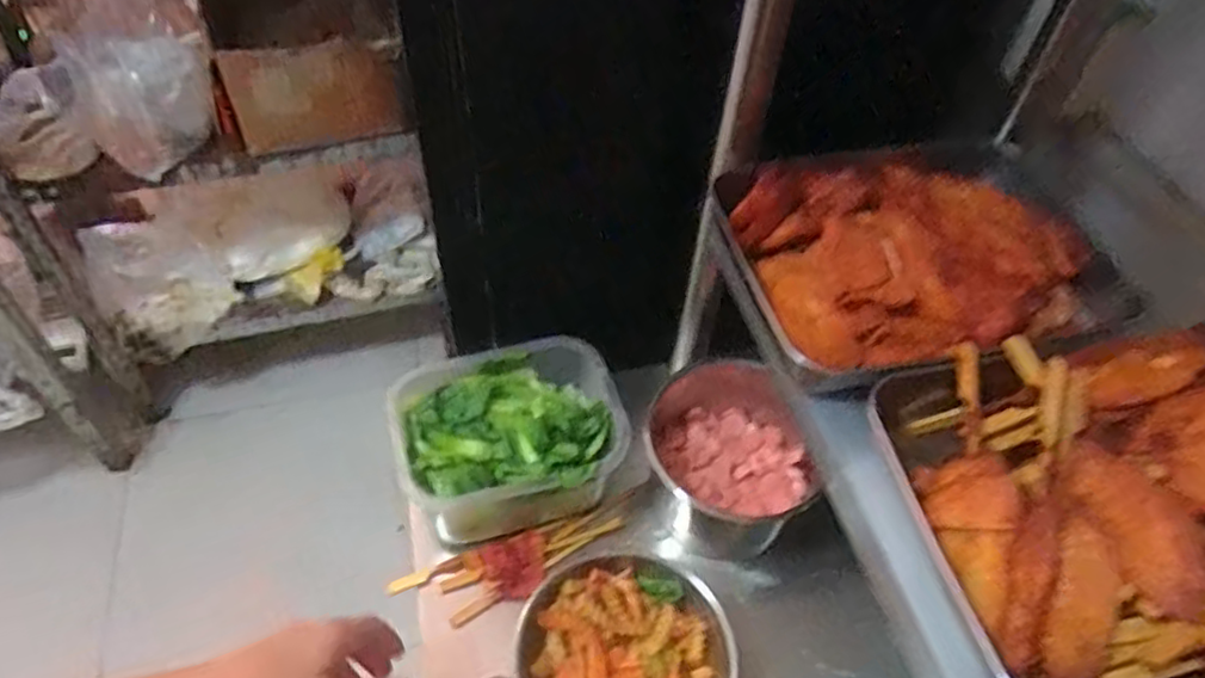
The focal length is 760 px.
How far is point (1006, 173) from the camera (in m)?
0.511
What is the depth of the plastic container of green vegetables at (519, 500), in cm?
67.0
